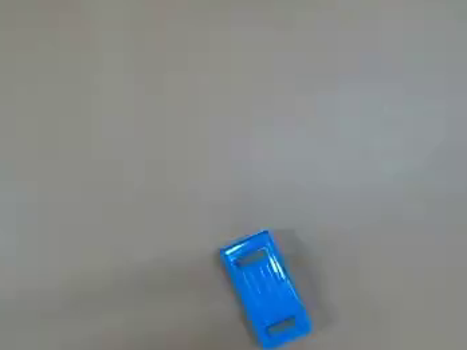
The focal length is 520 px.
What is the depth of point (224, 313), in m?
0.534
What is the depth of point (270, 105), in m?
0.523
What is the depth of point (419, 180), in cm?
51.8
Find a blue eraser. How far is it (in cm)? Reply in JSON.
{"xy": [254, 263], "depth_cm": 49.9}
